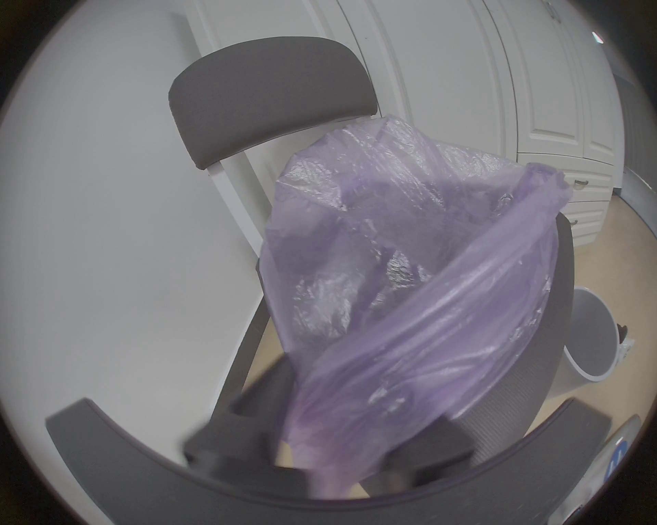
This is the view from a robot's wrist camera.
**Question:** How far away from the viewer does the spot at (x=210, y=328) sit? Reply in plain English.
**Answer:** The spot at (x=210, y=328) sits 49.7 cm from the camera.

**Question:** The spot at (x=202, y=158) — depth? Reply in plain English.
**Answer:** In camera coordinates, the spot at (x=202, y=158) has a depth of 20.6 cm.

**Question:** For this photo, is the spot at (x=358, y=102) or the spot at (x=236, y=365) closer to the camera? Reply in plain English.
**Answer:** Of the spot at (x=358, y=102) and the spot at (x=236, y=365), the camera is closer to the spot at (x=358, y=102).

